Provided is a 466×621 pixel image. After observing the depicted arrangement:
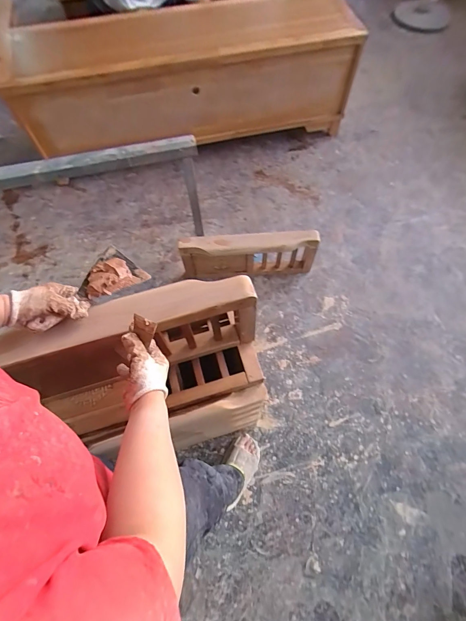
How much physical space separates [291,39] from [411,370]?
1.560 m

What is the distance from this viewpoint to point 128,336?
51.4cm

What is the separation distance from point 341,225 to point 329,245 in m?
0.150

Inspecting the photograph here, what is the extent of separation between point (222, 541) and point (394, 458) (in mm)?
673

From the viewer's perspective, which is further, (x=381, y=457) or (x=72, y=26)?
(x=72, y=26)

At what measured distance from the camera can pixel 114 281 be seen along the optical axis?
1.939ft

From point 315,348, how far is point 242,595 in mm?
878

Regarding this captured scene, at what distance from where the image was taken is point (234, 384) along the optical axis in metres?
0.769

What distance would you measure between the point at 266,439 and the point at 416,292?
92.4 cm

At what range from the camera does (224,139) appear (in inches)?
66.78

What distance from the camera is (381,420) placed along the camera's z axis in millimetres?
1170

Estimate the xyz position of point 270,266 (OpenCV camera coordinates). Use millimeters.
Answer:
(174, -199, 1453)

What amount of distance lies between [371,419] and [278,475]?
0.409m

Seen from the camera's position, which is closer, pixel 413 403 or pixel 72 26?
pixel 413 403

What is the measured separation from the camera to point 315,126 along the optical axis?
179.3 centimetres

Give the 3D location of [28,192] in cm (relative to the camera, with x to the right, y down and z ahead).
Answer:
(-105.4, -60.8, 169.0)

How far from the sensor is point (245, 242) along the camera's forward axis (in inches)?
49.12

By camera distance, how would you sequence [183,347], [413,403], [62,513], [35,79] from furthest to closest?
1. [35,79]
2. [413,403]
3. [183,347]
4. [62,513]

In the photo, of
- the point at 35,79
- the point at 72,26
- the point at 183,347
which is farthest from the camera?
the point at 72,26

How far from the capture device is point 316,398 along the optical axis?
4.006 feet

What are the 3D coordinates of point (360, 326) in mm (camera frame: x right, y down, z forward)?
(556, 70, 1352)

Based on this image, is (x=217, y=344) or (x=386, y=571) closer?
(x=217, y=344)

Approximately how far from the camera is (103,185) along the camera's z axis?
169.0 cm
